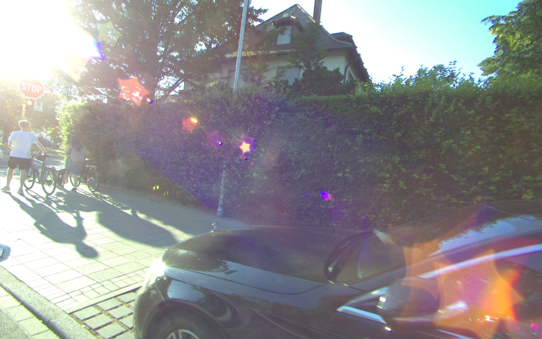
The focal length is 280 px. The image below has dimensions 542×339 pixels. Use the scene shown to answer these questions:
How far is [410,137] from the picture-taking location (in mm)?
4739

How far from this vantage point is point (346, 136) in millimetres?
5345

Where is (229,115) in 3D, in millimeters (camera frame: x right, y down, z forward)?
(-1091, -1506, 7046)

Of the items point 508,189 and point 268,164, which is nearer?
point 508,189

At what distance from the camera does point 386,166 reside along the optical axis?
4.97 metres

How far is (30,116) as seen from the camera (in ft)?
107

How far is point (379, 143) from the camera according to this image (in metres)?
5.01

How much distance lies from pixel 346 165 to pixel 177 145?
489cm

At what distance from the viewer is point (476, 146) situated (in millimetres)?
4282

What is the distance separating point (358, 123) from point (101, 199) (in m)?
6.97

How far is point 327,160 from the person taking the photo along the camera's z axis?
558 centimetres

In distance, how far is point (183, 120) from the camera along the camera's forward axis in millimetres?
7662

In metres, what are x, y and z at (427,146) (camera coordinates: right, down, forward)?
(2.55, -0.48, 4.58)

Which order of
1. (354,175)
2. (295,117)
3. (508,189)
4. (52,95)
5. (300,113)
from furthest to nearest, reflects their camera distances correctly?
(52,95) → (295,117) → (300,113) → (354,175) → (508,189)

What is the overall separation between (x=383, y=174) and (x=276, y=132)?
8.33 feet

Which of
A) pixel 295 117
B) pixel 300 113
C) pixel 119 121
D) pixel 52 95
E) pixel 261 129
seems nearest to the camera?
pixel 300 113

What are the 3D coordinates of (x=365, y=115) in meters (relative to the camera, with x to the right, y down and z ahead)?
(1.74, -1.10, 5.20)

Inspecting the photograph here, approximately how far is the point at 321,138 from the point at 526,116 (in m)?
3.13

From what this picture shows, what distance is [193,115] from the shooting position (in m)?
7.37

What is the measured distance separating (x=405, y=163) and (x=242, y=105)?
12.5 ft

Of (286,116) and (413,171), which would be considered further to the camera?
(286,116)

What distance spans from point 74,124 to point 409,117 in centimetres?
1140
